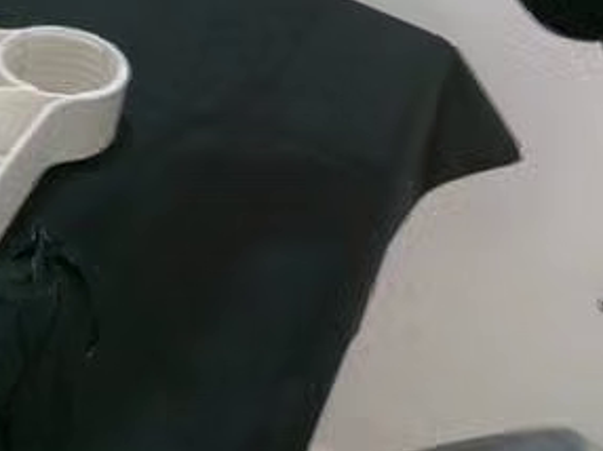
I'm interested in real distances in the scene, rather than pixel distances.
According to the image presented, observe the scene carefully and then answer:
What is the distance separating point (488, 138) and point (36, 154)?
1.220ft

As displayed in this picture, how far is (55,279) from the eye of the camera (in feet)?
0.301

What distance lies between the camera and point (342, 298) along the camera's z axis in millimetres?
334

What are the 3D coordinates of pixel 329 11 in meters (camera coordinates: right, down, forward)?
(0.018, -0.138, 0.544)

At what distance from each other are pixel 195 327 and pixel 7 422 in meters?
0.222

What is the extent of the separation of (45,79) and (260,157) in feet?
0.323

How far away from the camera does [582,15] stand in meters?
0.323

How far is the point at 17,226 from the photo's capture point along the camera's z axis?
0.311m

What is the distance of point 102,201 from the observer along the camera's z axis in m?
0.332

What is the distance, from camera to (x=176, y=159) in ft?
1.201

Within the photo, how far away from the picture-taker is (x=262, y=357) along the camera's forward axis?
0.970 ft

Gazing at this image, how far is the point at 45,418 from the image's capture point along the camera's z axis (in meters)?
0.085

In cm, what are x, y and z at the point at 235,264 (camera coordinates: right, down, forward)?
(-2.5, 1.4, 32.6)

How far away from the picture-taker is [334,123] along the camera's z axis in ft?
1.424

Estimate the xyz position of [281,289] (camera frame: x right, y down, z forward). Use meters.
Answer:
(-0.007, 0.024, 0.324)

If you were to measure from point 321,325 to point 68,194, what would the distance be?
109mm

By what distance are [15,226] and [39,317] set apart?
239 mm
